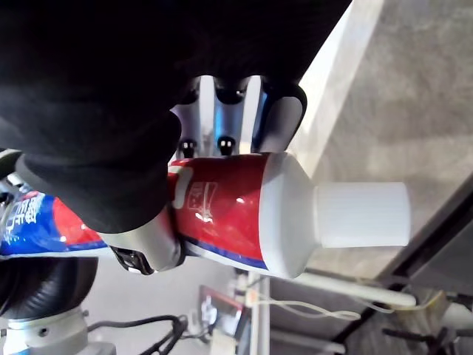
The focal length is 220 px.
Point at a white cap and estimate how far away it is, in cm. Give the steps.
Location: (357, 214)
Edges: (315, 215), (409, 213)
Span in pixels = √((409 - 315)² + (215 - 213)²) = 94 px
Real span ≈ 3.0 cm
Depth = focal length × real span / span in pixels = 220 × 3.0 / 94 = 7.0 cm
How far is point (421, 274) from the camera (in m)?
0.290
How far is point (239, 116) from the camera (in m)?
0.112
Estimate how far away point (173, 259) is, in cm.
8.9
